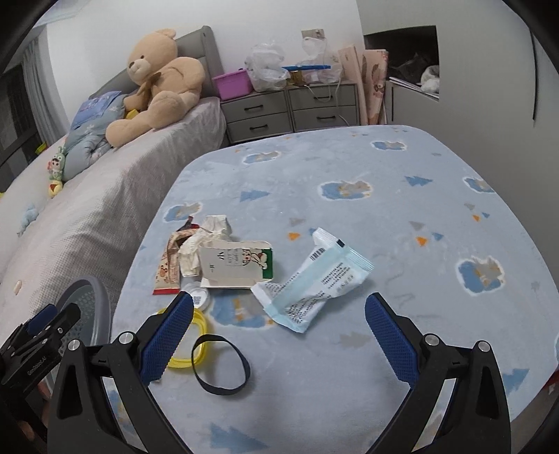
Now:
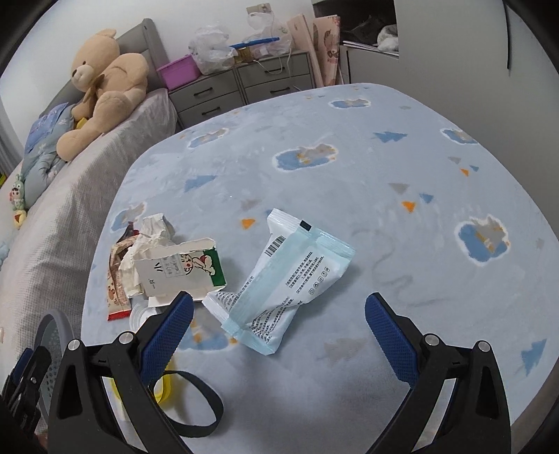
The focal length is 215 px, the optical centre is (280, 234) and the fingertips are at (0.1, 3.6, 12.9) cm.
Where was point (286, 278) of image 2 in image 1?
[322, 277]
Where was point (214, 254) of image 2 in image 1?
[269, 253]
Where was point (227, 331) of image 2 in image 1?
[268, 313]
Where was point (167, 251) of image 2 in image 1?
[229, 245]
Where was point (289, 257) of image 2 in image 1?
[326, 263]
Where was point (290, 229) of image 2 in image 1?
[329, 244]
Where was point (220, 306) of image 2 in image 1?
[266, 293]
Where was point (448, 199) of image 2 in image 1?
[456, 239]
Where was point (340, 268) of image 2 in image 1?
[361, 277]
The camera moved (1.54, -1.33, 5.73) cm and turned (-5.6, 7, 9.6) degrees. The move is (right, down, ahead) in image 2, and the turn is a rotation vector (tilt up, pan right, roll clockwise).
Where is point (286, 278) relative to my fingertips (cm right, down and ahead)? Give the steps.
In image 1: (322, 277)
Lens distortion: small
Corrected for the turn = (322, 277) rotated by (5.6, -7, -9.6) degrees = (300, 250)
Shift in y = 250 - 278 = -28 px
Pixels from centre = 250 - 234 = 16 px
Depth = (focal length · move down - pixels from centre · move ahead) / shift = (215 · (-1.33) - 16 · 5.73) / (-28) = (-285.95 - 91.68) / (-28) = -377.63 / (-28) = 13.5 cm
Right of the camera = (x - centre x) · depth / focal length = (286 - 280) · 13.5 / 215 = 0.4 cm
Down from the camera = (y - centre y) · depth / focal length = (278 - 234) · 13.5 / 215 = 2.8 cm
Offset = (right, down, depth) - fingertips = (0.4, 2.8, 13.5) - (0.1, 3.6, 12.9) = (0.3, -0.8, 0.6) cm
Would the fingertips close on that exact spot? maybe
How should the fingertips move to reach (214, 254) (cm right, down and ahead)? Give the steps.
In image 1: (269, 253)
Lens distortion: too large to triangulate
Estimated depth ≈ 16.0 cm
Right of the camera ≈ -5.1 cm
Down from the camera ≈ 1.5 cm
Offset = (right, down, depth) - fingertips = (-5.1, 1.5, 16.0) - (0.1, 3.6, 12.9) = (-5.2, -2.1, 3.1) cm
Would the fingertips close on that exact spot? no
